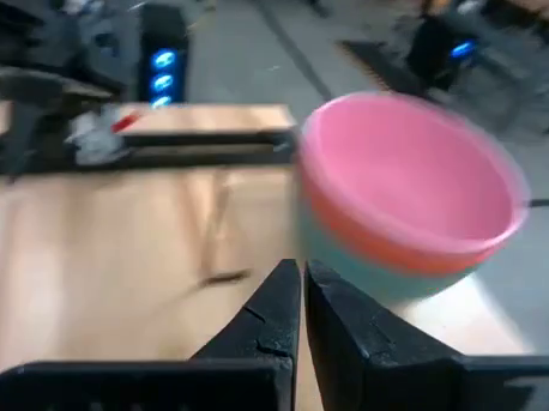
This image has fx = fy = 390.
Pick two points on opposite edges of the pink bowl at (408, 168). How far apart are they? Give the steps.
Physical span ≈ 14.9 cm
Opposite edges: (307, 121), (518, 226)
Apparent span = √((518 - 307)² + (226 - 121)²) = 236 px
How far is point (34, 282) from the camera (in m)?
0.411
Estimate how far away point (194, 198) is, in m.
0.555
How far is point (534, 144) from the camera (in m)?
2.863
